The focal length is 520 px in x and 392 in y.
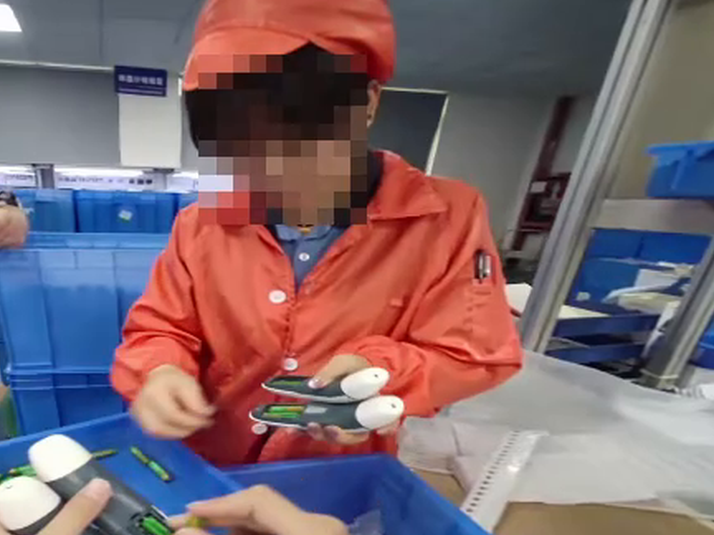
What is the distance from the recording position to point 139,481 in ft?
1.573

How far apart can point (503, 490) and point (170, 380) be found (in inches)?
21.14

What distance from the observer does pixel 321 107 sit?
1.777ft

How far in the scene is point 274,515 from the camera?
25.1 cm

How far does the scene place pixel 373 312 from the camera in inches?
24.75

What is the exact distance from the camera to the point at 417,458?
2.703ft

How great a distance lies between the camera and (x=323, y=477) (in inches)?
23.61

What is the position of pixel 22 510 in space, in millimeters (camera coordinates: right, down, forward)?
(-197, 191, 240)

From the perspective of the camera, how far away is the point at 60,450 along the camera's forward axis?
0.926ft

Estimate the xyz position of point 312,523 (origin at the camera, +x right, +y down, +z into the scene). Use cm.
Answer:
(-2.0, 18.3, 25.3)

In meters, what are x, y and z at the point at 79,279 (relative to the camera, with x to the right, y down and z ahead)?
(-0.447, 0.016, 0.777)

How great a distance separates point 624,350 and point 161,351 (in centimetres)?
115.7

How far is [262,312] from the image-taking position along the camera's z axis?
2.023ft

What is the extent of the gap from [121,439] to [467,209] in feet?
1.748

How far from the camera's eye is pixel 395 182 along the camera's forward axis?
65.0 cm
